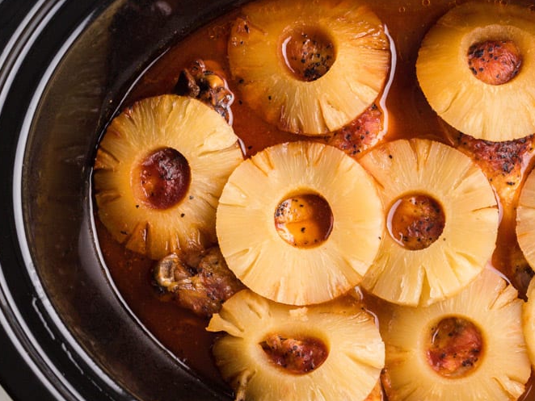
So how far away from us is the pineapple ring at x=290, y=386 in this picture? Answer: 54.5 cm
